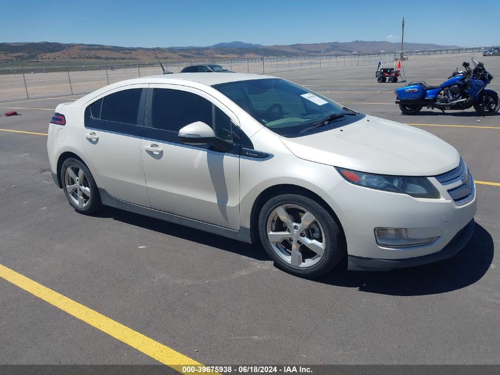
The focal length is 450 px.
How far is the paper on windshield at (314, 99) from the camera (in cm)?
478.1
